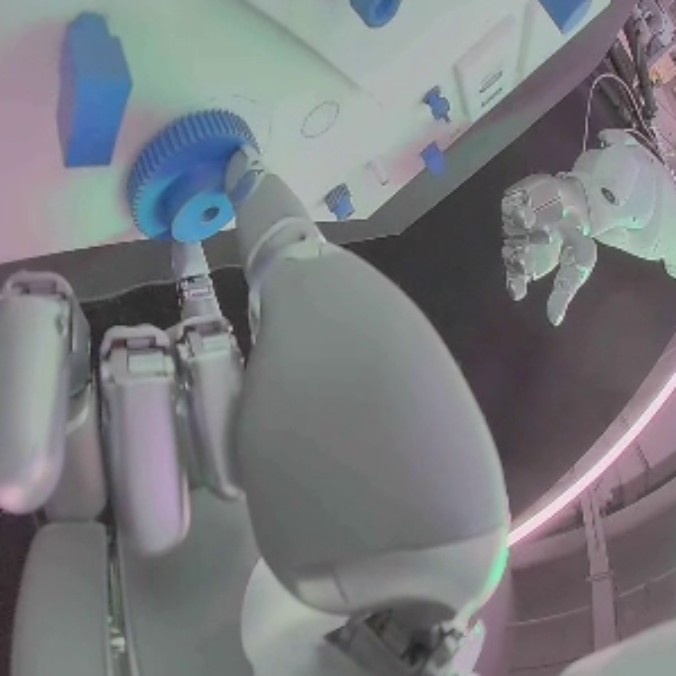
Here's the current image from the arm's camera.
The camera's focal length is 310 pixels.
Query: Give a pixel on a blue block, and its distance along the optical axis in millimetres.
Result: (93,89), 37 millimetres
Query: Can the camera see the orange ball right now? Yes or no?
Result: No
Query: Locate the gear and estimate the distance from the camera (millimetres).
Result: (188,184), 99 millimetres
